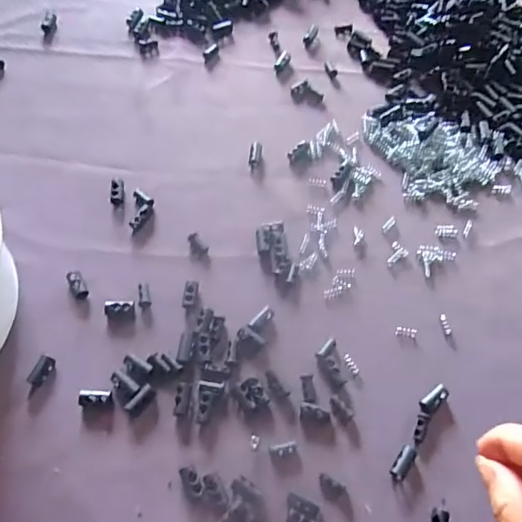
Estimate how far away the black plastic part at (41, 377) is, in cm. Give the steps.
Edges: (53, 357), (29, 396)
Physical size ≈ 2.7 cm
Size in the image = √((53 − 29)² + (396 − 357)²) = 46 px
Focal length ≈ 510 px
Depth = focal length × physical size ÷ size in the image = 510 × 2.7 ÷ 46 = 29.9 cm
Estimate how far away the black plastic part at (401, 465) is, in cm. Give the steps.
Edges: (413, 446), (393, 479)
Physical size ≈ 2.2 cm
Size in the image = √((413 − 393)² + (479 − 446)²) = 39 px
Depth = focal length × physical size ÷ size in the image = 510 × 2.2 ÷ 39 = 28.8 cm
